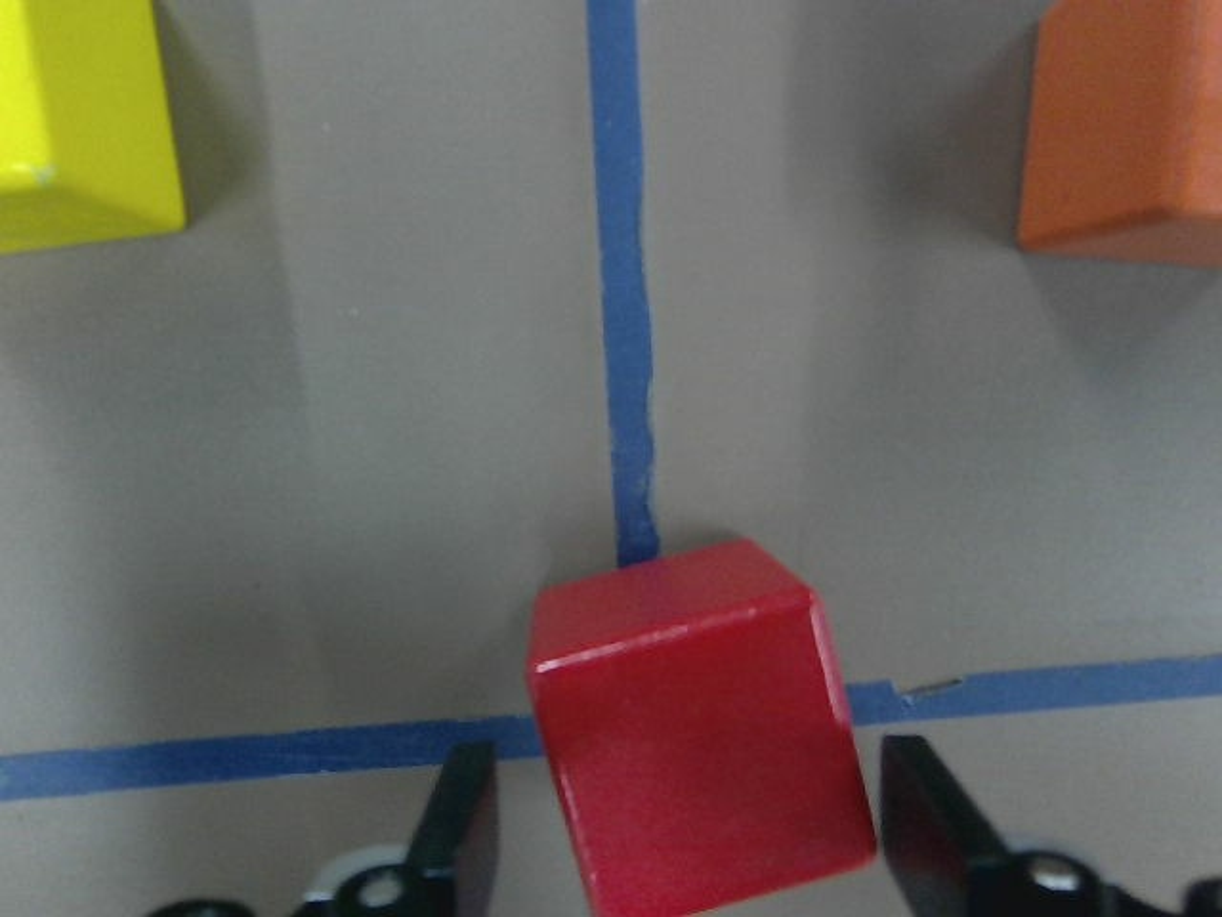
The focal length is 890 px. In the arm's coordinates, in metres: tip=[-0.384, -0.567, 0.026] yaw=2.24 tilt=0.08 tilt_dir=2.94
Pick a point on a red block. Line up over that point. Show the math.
Red block: at (684, 673)
Going straight down, the gripper lands at: (684, 779)
Gap right in the image ~ -0.002 m
Gap up in the image ~ 0.025 m
Image right, in the arm's axes = (cos(yaw), sin(yaw)) = (cos(2.24), sin(2.24)) = (-0.620, 0.784)
Image up, in the arm's axes = (-sin(yaw), cos(yaw)) = (-0.784, -0.620)
Move = gap right * image right + gap up * image up = -0.002 * (-0.620, 0.784) + 0.025 * (-0.784, -0.620) = (-0.018, -0.017) m
Goal = tip + move = (-0.384, -0.567) + (-0.018, -0.017) = (-0.402, -0.584) m
Length of the move = sqrt((-0.018)**2 + (-0.017)**2) = 0.025 m
Lined up to begin with (within 0.02 m)? 0.025 >= 0.02, so no
